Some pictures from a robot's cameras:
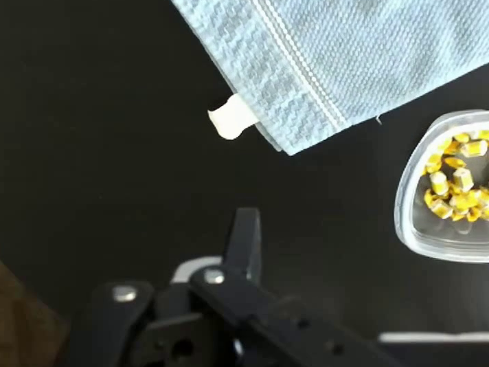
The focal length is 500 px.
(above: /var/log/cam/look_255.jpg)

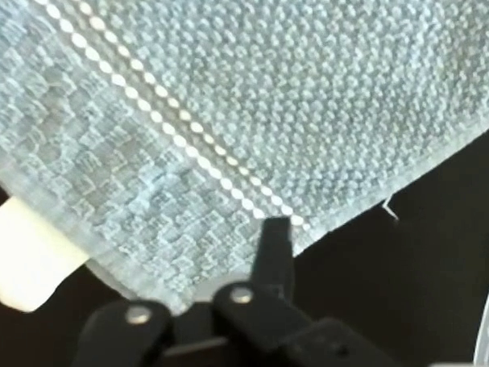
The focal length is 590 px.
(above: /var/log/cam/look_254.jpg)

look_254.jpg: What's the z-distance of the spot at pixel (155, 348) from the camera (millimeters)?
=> The spot at pixel (155, 348) sits about 107 millimetres away.
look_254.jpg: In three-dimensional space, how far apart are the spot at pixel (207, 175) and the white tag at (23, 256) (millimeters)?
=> roughly 77 millimetres
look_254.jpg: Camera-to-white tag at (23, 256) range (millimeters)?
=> It's about 237 millimetres away.
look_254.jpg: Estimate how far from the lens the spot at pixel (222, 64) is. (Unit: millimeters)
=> Estimated at 200 millimetres.
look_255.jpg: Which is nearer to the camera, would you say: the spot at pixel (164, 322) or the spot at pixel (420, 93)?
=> The spot at pixel (164, 322) is closest.
